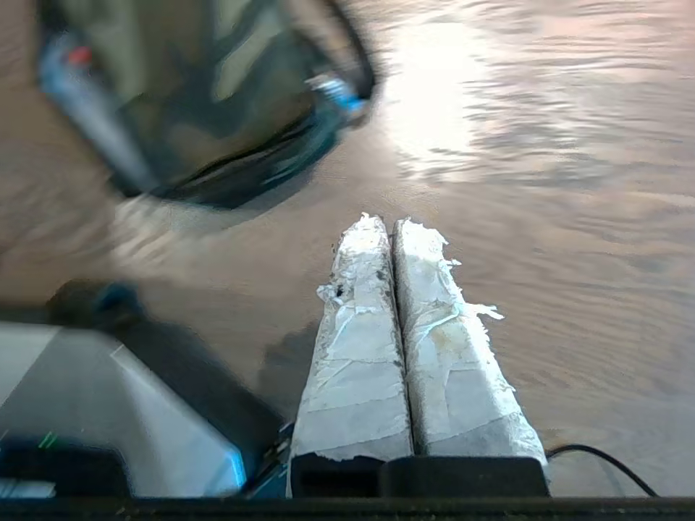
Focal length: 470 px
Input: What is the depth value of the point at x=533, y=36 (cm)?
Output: 56.5 centimetres
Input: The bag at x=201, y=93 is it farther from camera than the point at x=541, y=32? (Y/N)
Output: N
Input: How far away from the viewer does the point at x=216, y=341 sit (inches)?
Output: 24.8 inches
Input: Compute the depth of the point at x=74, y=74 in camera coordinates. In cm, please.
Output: 46.3 centimetres
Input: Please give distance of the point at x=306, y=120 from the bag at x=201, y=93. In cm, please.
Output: 10.0 centimetres
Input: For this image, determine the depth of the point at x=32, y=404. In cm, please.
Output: 37.6 centimetres
